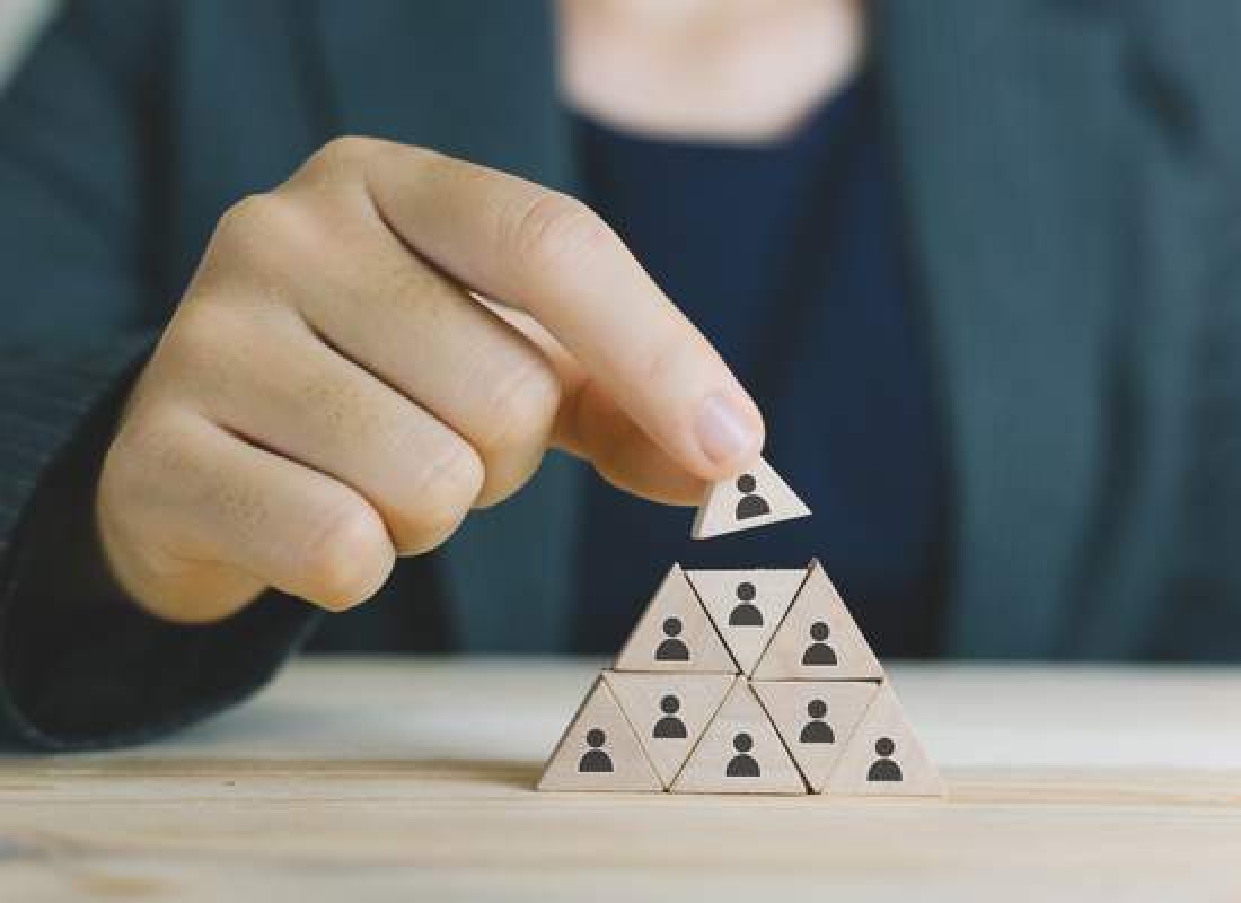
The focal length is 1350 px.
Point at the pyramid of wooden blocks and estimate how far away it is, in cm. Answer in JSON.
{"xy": [745, 691], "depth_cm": 27.2}
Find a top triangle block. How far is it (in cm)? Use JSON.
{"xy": [745, 502], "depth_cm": 28.5}
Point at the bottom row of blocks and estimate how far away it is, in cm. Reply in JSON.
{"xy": [741, 739], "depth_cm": 27.0}
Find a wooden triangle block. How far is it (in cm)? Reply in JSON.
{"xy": [817, 640], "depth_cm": 27.4}
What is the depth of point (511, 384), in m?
0.284
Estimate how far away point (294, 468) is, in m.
0.279
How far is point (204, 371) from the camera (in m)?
0.288
